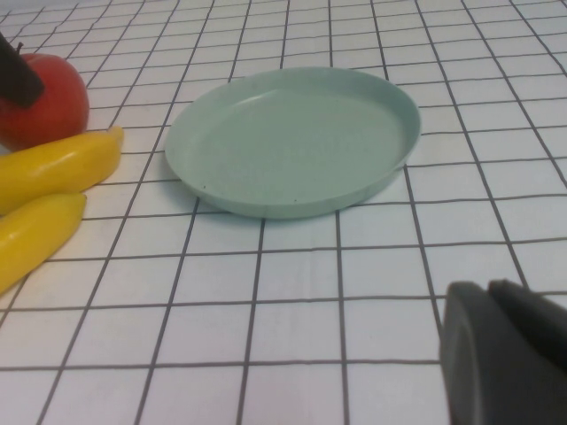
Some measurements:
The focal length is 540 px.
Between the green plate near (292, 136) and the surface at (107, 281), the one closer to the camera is the surface at (107, 281).
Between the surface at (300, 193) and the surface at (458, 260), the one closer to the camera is the surface at (458, 260).
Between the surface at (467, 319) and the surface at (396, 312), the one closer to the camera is the surface at (467, 319).
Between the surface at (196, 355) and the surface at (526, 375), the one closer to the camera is the surface at (526, 375).
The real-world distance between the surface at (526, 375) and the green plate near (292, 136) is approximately three hundred fifty-eight millimetres.
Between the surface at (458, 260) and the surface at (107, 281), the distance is two hundred eleven millimetres.
